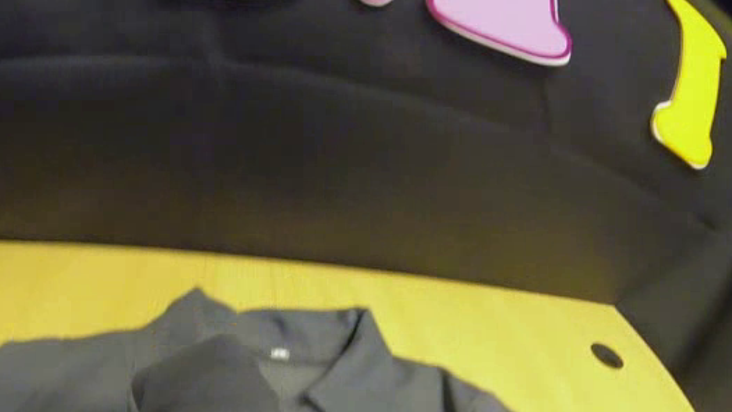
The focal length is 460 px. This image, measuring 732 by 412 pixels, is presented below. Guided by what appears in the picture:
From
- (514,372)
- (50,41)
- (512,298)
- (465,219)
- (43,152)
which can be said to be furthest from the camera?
(512,298)

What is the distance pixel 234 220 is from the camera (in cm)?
47.0

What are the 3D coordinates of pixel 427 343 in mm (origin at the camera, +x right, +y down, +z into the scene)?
(70, 150, 440)

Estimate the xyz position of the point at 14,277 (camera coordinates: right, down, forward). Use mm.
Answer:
(-374, 71, 367)

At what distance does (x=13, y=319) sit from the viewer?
30.3 centimetres

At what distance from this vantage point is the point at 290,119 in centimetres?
41.0

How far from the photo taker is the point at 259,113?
40.0 cm

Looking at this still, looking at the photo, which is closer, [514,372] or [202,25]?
[202,25]

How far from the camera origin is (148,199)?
0.432 meters

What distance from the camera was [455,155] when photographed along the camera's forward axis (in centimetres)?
46.5

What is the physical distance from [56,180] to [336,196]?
29.6cm

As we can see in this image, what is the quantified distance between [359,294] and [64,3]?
0.441 meters

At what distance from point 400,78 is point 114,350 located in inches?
14.40

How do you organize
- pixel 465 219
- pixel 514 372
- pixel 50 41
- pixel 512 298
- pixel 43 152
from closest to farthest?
1. pixel 50 41
2. pixel 43 152
3. pixel 514 372
4. pixel 465 219
5. pixel 512 298

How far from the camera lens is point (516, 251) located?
56.4cm

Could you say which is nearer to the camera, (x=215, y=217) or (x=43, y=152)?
(x=43, y=152)

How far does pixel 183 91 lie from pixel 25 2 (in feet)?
0.566

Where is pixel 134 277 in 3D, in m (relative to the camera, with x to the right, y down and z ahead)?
(-0.244, 0.082, 0.420)

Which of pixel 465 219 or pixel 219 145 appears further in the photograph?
pixel 465 219

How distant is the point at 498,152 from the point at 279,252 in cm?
28.5

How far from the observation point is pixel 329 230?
50.1cm

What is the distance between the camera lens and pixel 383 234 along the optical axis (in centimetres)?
51.6

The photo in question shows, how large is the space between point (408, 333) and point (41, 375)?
0.349 metres
